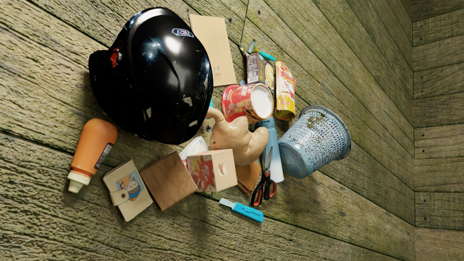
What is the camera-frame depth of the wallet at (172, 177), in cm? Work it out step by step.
Edge pixels: (157, 161), (179, 200)
Real size parallel to the image plane ≈ 10.8 cm
Size in pixels = sqrt((179 - 157)^2 + (200 - 161)^2) = 45 px
Focal length ≈ 330 px
Depth = focal length * real size / size in pixels = 330 * 10.8 / 45 = 79.2 cm
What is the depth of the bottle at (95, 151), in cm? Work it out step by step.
Edge pixels: (105, 121), (70, 192)
Real size parallel to the image plane ≈ 15.6 cm
Size in pixels = sqrt((105 - 70)^2 + (192 - 121)^2) = 79 px
Depth = focal length * real size / size in pixels = 330 * 15.6 / 79 = 65.2 cm
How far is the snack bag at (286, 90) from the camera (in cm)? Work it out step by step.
Edge pixels: (282, 62), (281, 119)
Real size parallel to the image plane ≈ 21.2 cm
Size in pixels = sqrt((282 - 281)^2 + (119 - 62)^2) = 57 px
Depth = focal length * real size / size in pixels = 330 * 21.2 / 57 = 122.7 cm
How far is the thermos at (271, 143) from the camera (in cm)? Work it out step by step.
Edge pixels: (264, 119), (275, 182)
Real size parallel to the image plane ≈ 21.1 cm
Size in pixels = sqrt((275 - 264)^2 + (182 - 119)^2) = 64 px
Depth = focal length * real size / size in pixels = 330 * 21.1 / 64 = 108.8 cm
